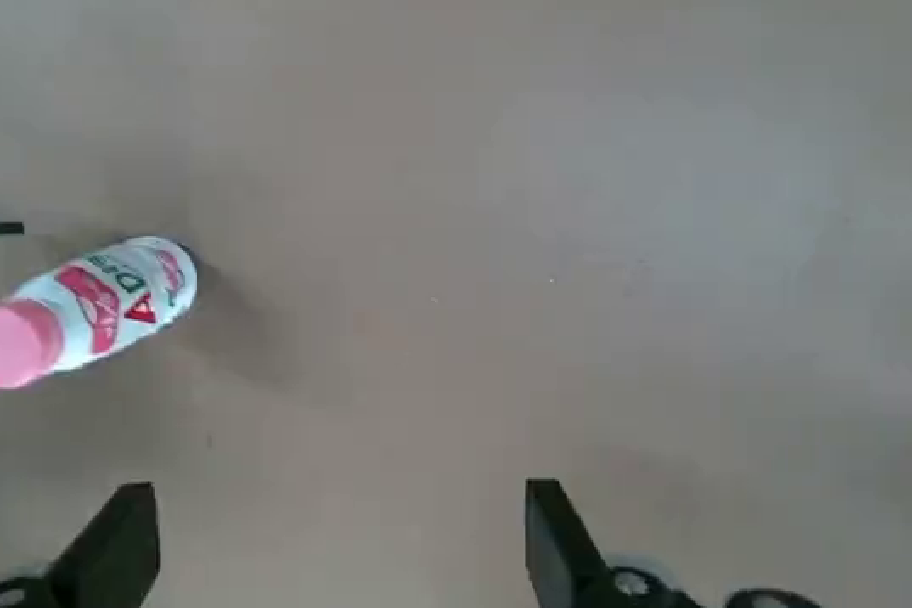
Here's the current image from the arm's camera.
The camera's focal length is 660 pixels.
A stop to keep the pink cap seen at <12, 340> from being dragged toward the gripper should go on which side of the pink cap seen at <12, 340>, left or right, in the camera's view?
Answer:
right
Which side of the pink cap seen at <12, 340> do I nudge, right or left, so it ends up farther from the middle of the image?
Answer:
right
